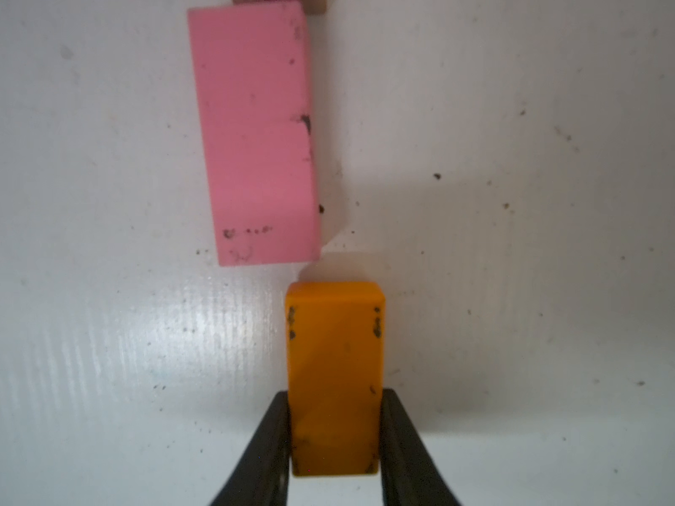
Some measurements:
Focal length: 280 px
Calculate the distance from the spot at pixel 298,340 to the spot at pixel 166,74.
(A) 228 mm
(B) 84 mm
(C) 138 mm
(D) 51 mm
(B)
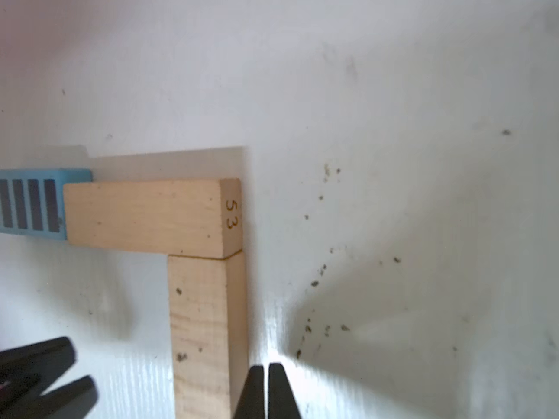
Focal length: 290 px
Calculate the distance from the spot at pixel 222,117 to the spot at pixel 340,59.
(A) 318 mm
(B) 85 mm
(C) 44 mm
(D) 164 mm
(C)
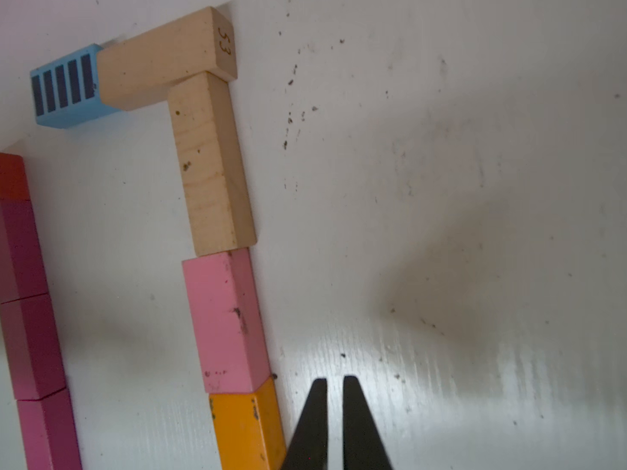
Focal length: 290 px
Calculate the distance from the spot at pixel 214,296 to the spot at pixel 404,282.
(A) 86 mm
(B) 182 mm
(A)
